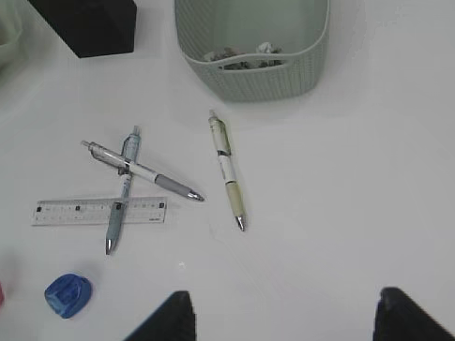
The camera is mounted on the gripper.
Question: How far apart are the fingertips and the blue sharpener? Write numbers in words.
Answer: forty-one centimetres

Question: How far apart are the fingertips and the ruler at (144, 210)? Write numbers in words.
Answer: forty-one centimetres

